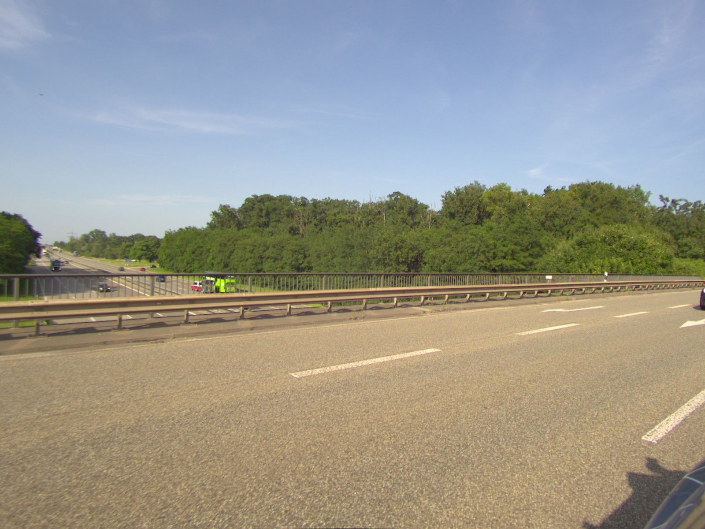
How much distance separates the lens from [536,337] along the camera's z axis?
906 cm

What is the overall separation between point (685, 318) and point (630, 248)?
34.6 metres

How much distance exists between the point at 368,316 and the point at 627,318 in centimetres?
749

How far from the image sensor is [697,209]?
5618cm

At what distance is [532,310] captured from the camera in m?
14.4

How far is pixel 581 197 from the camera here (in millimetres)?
76134

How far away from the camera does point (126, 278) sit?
30.8 ft

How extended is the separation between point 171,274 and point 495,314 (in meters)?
9.07

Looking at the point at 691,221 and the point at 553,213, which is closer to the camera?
the point at 691,221

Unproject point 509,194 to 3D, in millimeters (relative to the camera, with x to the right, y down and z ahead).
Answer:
(28409, -12179, 79449)

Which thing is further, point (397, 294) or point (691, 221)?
point (691, 221)

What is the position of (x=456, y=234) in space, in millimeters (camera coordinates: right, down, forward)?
(14318, -3946, 60190)

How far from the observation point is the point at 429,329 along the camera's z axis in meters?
9.90

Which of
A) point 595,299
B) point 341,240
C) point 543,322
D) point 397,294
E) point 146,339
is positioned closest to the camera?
point 146,339

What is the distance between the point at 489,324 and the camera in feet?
35.2

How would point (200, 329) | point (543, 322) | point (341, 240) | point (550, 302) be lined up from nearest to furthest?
point (200, 329) < point (543, 322) < point (550, 302) < point (341, 240)

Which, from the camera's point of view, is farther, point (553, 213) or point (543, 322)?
point (553, 213)

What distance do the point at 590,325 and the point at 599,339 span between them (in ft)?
7.53

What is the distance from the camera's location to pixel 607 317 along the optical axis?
497 inches

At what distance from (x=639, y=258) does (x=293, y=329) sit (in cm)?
4297

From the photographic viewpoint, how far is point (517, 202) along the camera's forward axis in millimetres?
71756

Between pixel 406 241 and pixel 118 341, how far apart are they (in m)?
58.6

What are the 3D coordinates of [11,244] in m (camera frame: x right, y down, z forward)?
(-57.83, -3.23, 73.29)
